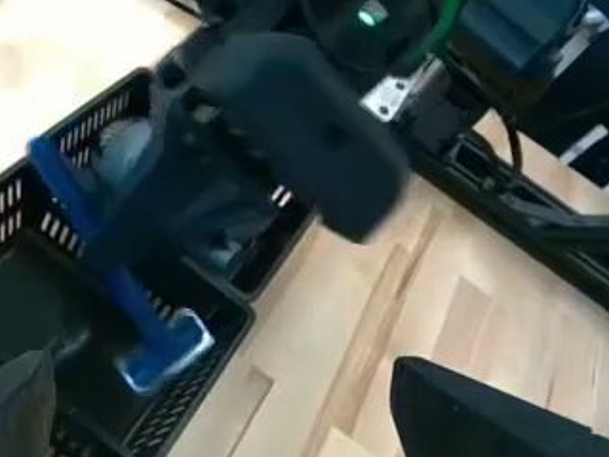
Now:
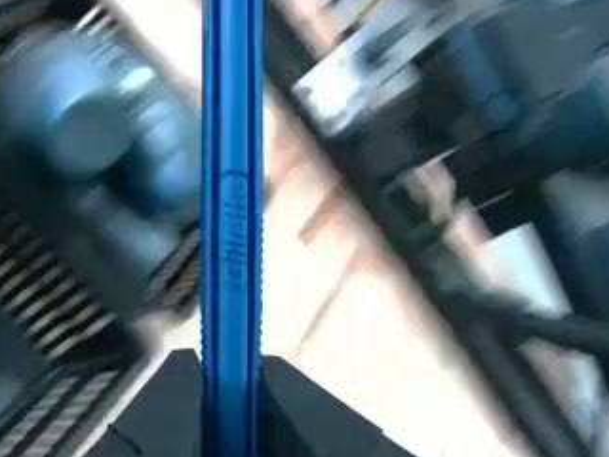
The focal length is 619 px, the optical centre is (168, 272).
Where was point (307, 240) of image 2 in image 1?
hidden
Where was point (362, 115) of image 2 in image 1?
[407, 101]
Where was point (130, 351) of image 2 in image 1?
[235, 324]
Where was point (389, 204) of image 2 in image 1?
[453, 169]
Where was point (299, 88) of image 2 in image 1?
hidden
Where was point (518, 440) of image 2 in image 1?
out of view
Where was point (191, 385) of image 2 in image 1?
on the gripper
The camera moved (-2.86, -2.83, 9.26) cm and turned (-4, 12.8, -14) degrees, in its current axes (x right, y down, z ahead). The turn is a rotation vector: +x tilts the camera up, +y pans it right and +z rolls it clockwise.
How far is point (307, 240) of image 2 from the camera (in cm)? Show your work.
Same point in image 1: hidden, so can't triangulate
Depth: about 44.6 cm
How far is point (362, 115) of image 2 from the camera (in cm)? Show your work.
Same point in image 1: (407, 101)
Lens distortion: small
With the camera's turn undone = (407, 101) rotated by (4, -12.8, 14) degrees = (299, 111)
Disparity in x = 299 - 362 = -63 px
Pixels from centre = 299 - 168 = 131 px
Depth = (focal length * move right - pixels from centre * move ahead) / disparity = (619 * (-2.86) - 131 * 9.26) / (-63) = (-1770.34 - 1213.06) / (-63) = -2983.4 / (-63) = 47.4 cm
